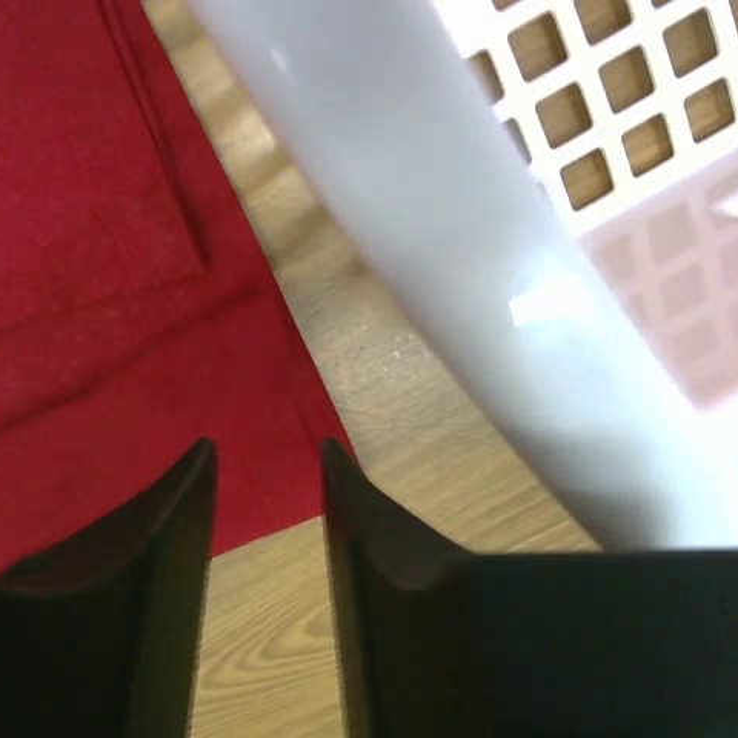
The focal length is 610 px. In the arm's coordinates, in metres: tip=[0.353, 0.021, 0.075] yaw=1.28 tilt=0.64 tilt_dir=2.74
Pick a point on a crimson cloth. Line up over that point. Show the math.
Crimson cloth: at (42, 303)
Spot straight below the gripper: (258, 391)
Gap right in the picture ~ -0.067 m
Gap up in the picture ~ 0.031 m
Picture right, in the arm's axes = (cos(yaw), sin(yaw)) = (cos(1.28), sin(1.28)) = (0.287, 0.958)
Picture up, in the arm's axes = (-sin(yaw), cos(yaw)) = (-0.958, 0.287)
Move = gap right * picture right + gap up * picture up = -0.067 * (0.287, 0.958) + 0.031 * (-0.958, 0.287) = (-0.049, -0.055) m
Goal = tip + move = (0.353, 0.021) + (-0.049, -0.055) = (0.304, -0.034) m
Distance to move = sqrt((-0.049)**2 + (-0.055)**2) = 0.074 m
Lined up before moving (within 0.02 m)? 0.074 >= 0.02, so no
